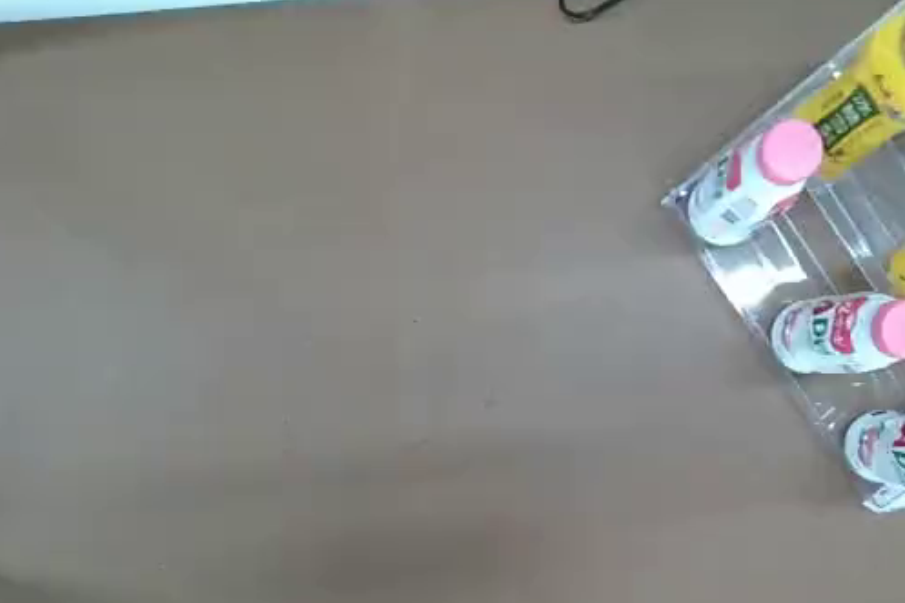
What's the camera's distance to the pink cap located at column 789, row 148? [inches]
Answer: 17.7 inches
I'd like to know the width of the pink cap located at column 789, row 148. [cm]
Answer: 4.1 centimetres
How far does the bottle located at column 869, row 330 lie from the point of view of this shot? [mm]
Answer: 476 millimetres
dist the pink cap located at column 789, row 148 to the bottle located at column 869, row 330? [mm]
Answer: 133 millimetres
